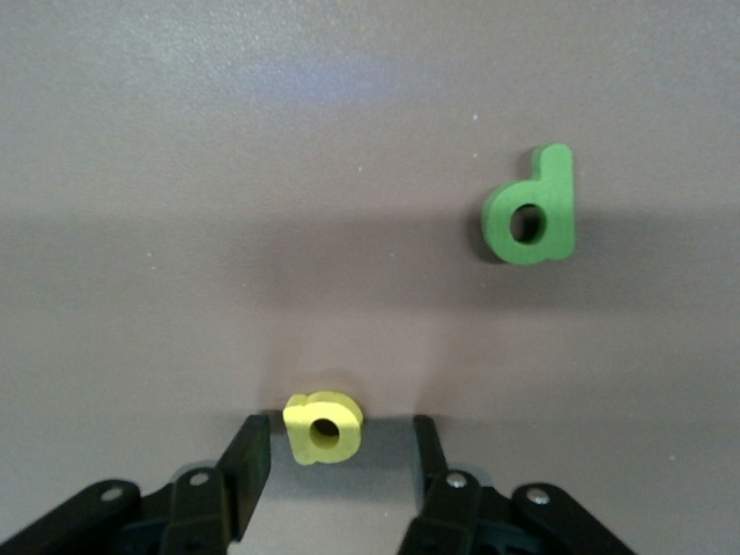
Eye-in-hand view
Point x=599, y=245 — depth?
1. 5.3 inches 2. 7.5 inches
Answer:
1
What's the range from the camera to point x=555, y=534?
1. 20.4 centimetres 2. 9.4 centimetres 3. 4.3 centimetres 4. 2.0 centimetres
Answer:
2
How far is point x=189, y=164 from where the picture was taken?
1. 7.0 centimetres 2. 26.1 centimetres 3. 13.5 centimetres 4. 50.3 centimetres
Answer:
3
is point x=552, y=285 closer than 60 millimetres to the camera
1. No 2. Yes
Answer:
1
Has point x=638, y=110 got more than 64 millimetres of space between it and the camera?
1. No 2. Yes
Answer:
2
